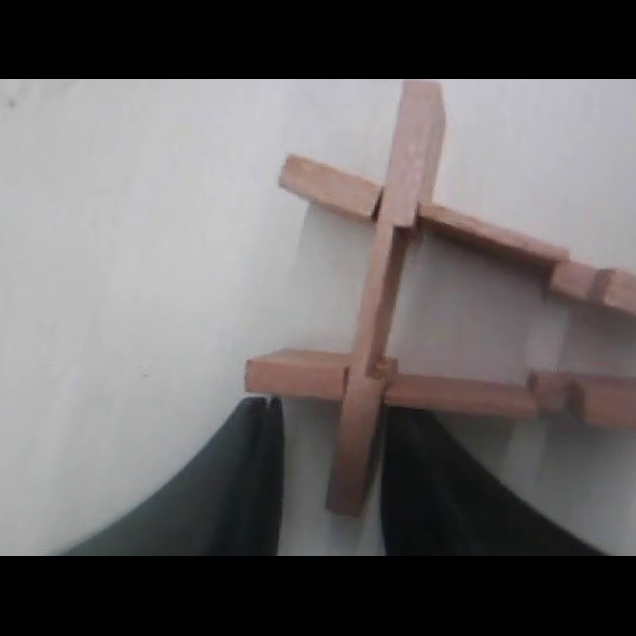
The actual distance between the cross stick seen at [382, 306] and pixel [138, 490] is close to 7.2 centimetres.
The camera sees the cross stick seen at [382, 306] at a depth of 11.2 centimetres.
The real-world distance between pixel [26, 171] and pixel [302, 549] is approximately 10.4 centimetres.
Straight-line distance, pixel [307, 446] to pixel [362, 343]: 3.6 centimetres.
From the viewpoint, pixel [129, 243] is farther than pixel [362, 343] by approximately 3.6 centimetres.
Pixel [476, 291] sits 12.7 centimetres from the camera.
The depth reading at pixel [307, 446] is 13.5 centimetres.
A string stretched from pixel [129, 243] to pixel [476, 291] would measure 7.6 centimetres.
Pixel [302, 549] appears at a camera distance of 13.6 centimetres.
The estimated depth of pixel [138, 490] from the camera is 14.5 centimetres.
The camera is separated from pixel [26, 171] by 15.0 centimetres.
